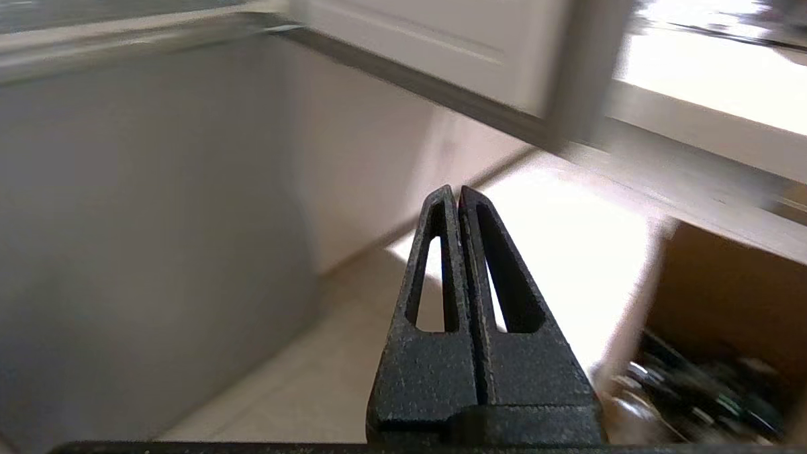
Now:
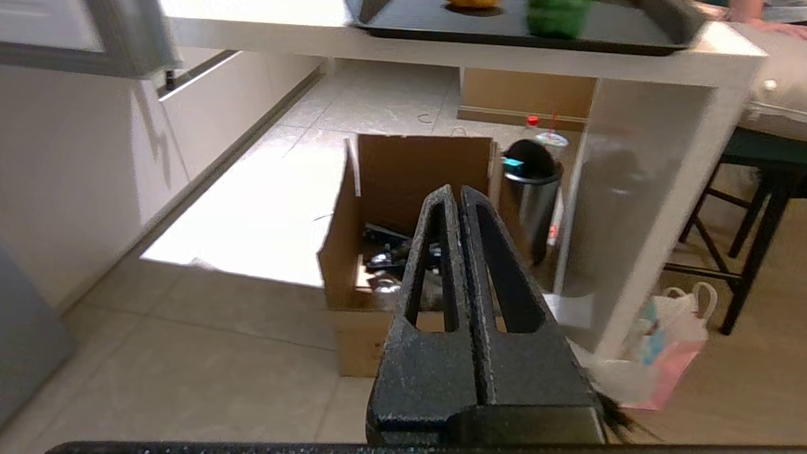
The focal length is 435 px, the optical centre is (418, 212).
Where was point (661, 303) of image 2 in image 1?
out of view
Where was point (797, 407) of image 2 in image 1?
out of view
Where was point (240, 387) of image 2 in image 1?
[352, 396]
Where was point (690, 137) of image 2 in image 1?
out of view
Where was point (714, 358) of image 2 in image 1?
out of view
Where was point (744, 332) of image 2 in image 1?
out of view
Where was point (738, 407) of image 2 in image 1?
out of view
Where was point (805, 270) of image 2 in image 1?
out of view
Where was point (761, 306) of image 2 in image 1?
out of view
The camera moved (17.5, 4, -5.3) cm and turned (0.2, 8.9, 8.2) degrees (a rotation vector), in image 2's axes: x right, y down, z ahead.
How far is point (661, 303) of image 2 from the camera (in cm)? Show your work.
In image 1: out of view, so can't triangulate
Depth by eye ≈ 88.3 cm
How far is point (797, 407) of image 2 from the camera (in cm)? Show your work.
In image 1: out of view, so can't triangulate
Depth by eye ≈ 101.3 cm
